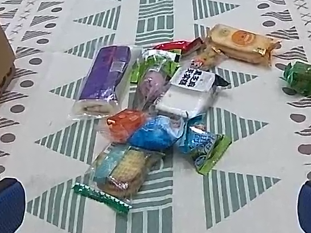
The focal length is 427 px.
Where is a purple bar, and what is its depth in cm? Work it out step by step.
Pixel: (106, 72)
Edge pixels: (87, 74), (128, 90)
Apparent span = sqrt((128 - 87)^2 + (90 - 74)^2) = 44 px
Real span: about 5.2 cm
Depth = focal length * real span / apparent span = 427 * 5.2 / 44 = 50.5 cm
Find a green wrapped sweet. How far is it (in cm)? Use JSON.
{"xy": [305, 78], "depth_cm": 45.7}
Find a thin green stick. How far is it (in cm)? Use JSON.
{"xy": [101, 197], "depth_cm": 39.1}
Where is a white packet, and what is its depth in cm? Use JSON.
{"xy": [191, 84], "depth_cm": 46.5}
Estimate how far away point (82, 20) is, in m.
0.645
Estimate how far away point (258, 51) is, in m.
0.512
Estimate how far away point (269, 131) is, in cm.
43.3
